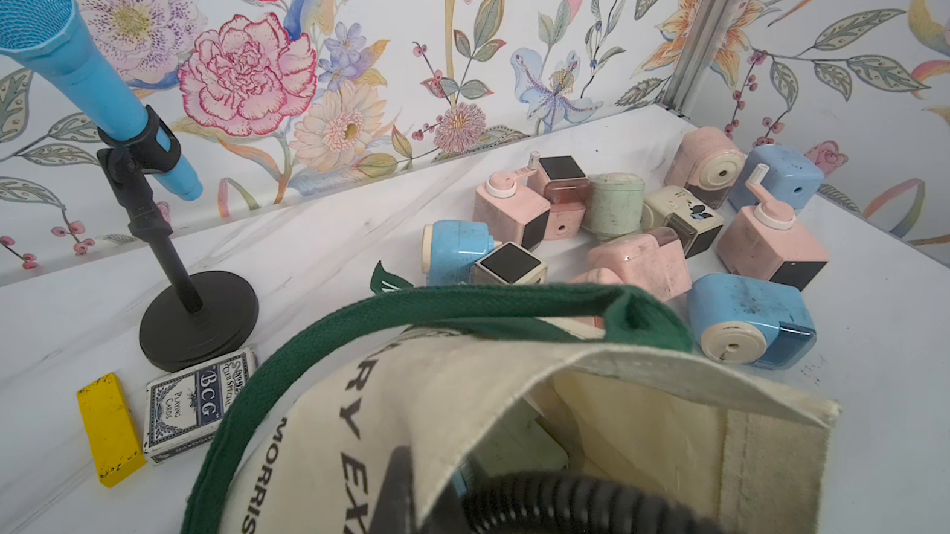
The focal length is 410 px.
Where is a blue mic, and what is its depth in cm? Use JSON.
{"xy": [21, 10], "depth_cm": 21.0}
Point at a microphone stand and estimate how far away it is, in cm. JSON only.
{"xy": [198, 322], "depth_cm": 39.7}
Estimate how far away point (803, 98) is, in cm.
61.5
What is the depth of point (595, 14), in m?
0.62
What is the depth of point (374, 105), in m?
0.55
